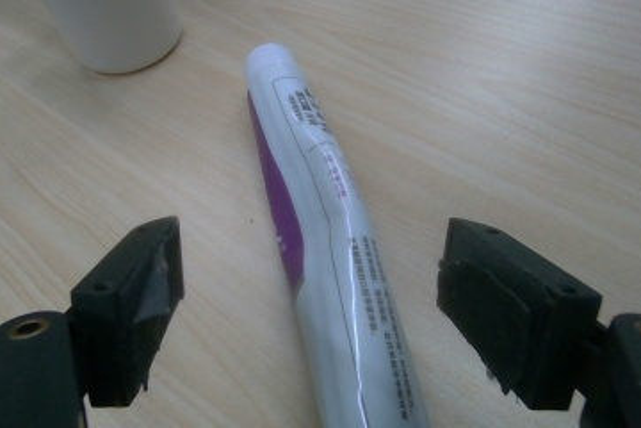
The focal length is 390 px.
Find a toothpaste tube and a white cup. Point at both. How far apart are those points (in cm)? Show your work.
Toothpaste tube: pixel (348, 318), depth ≈ 11.1 cm
White cup: pixel (120, 32), depth ≈ 21.5 cm
Difference across the image ≈ 16.9 cm
Depth difference = 21.5 - 11.1 = 10.4 cm
Straight-line distance = √(difference across the image² + depth difference²) = √(16.9² + 10.4²) = 19.8 cm
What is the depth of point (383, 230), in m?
0.16
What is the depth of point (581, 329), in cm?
6.4
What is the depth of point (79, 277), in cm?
16.4
